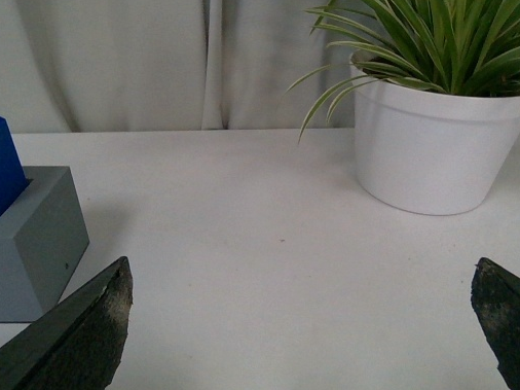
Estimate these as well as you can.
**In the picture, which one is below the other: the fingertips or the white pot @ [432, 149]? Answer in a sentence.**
In the picture, the fingertips are below the white pot @ [432, 149].

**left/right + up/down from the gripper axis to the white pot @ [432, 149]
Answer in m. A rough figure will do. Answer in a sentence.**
It's 0.15m right and 0.09m down.

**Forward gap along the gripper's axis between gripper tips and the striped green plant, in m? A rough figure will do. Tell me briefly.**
Something like 0.28m.

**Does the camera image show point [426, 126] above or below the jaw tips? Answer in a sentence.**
In the camera image, point [426, 126] is above the jaw tips.

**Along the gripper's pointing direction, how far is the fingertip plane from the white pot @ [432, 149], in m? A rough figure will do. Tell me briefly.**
0.25m ahead.

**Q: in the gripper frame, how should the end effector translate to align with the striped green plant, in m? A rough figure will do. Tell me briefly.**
0.15m right and 0.02m up.

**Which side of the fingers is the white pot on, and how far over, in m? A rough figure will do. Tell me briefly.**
0.15m right or so.

